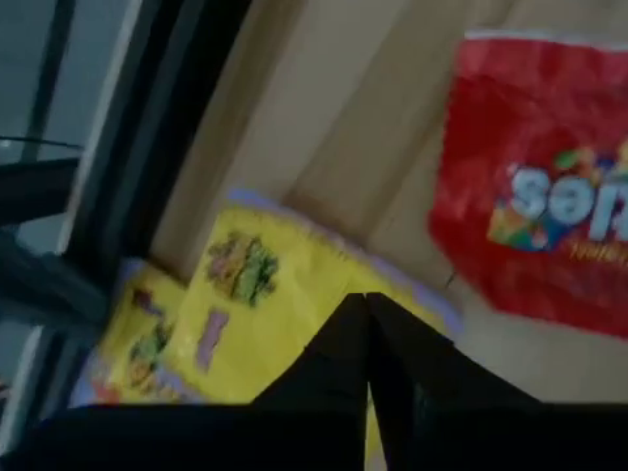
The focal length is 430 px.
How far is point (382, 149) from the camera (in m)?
0.12
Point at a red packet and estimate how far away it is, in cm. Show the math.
Location: (584, 221)
Opposite edges: (580, 327), (607, 48)
Span in the image = sqrt((607 - 580)^2 + (327 - 48)^2) = 280 px
Real span: about 6.6 cm
Distance from the camera = focal length * real span / span in the image = 430 * 6.6 / 280 = 10.1 cm
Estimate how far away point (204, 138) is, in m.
0.14
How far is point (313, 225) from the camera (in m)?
0.13
